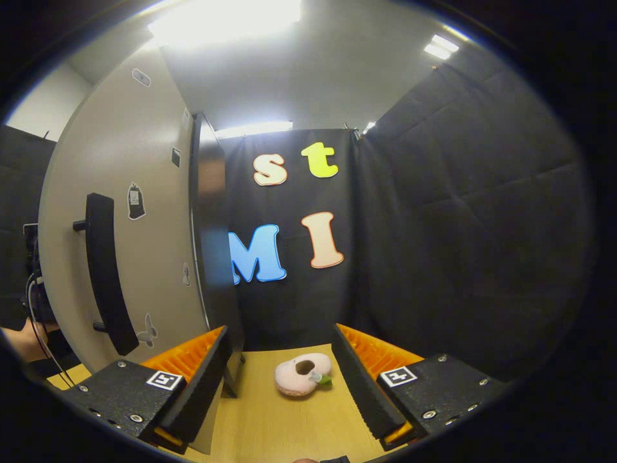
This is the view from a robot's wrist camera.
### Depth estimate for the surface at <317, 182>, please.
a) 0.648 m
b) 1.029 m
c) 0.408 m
b

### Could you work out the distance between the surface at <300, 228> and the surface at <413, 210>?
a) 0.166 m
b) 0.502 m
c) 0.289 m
b

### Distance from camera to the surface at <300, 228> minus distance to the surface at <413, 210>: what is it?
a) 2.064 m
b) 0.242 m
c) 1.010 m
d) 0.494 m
b

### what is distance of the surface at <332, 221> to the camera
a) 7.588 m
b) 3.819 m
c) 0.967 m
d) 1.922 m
c

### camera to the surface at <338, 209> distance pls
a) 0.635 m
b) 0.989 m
b

